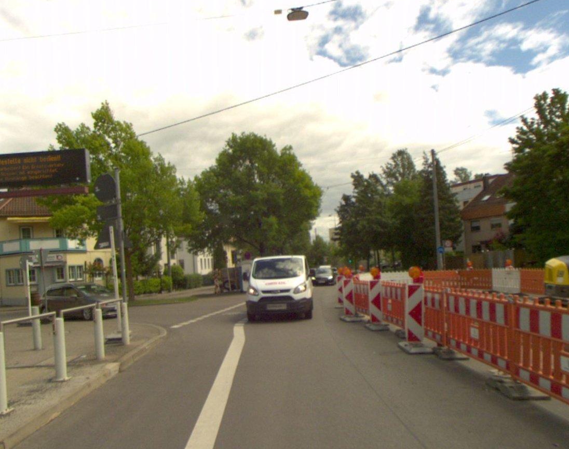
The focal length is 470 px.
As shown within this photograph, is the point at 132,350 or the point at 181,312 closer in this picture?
the point at 132,350

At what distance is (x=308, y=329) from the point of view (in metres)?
12.2

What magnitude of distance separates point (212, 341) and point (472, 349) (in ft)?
19.7

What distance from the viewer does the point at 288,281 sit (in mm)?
14582

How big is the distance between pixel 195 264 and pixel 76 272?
32.4 metres

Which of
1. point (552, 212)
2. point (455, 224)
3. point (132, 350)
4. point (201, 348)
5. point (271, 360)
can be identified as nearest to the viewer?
point (271, 360)

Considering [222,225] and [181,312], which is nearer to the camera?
[181,312]

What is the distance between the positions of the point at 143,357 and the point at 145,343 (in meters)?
1.62

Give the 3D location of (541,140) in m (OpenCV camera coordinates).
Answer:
(16.08, -5.18, 31.87)

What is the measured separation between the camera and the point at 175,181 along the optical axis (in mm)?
29298

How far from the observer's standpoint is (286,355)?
8763mm

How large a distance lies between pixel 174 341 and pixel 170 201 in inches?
640

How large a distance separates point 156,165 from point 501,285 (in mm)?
18172

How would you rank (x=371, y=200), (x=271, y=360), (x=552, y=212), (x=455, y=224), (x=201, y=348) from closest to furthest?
1. (x=271, y=360)
2. (x=201, y=348)
3. (x=552, y=212)
4. (x=455, y=224)
5. (x=371, y=200)

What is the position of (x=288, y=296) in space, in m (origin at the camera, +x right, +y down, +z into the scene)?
(0.09, 2.20, 14.18)

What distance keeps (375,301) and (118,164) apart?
21.0 metres

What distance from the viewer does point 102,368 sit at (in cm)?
733

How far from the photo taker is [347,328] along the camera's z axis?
12.4 metres

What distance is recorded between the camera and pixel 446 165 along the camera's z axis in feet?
183

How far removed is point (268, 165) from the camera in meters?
34.3

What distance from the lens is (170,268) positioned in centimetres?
5204

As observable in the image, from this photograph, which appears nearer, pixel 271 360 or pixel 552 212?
pixel 271 360

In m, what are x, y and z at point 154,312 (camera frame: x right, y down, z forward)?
(-5.85, 3.96, 20.38)
